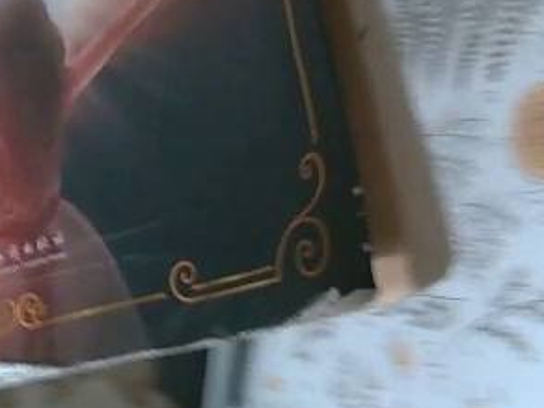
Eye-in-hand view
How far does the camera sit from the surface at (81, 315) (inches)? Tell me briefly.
Somewhere near 4.9 in.
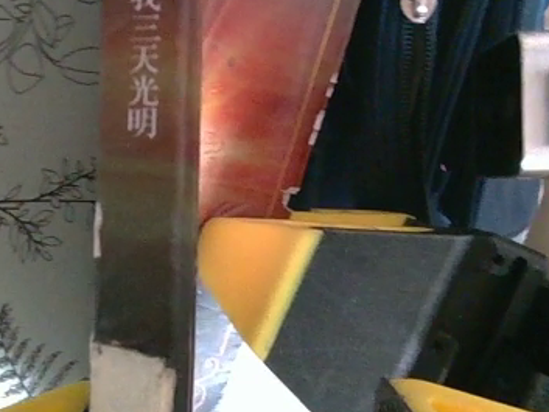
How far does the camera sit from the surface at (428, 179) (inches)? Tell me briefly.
Somewhere near 8.3 in.
